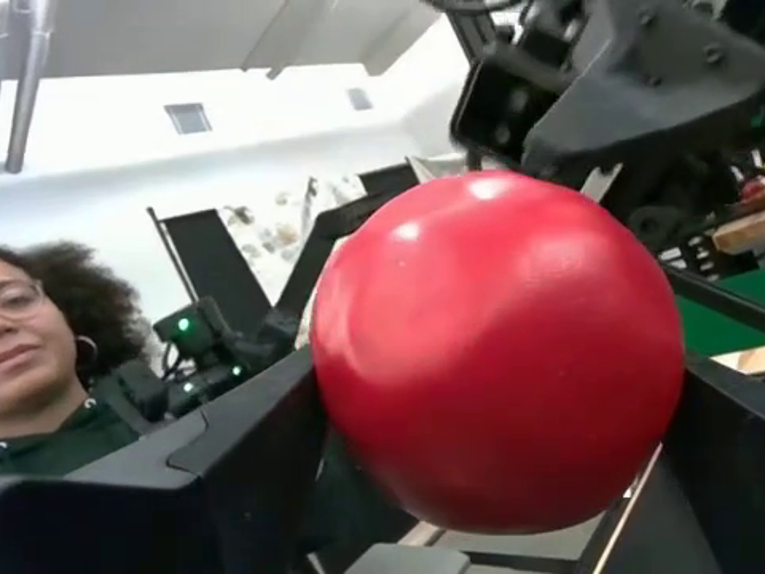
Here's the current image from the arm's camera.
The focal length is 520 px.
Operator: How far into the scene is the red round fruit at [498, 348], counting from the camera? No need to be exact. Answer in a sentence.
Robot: The depth at the red round fruit at [498, 348] is 0.08 m.
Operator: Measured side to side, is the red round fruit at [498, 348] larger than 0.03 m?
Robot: yes
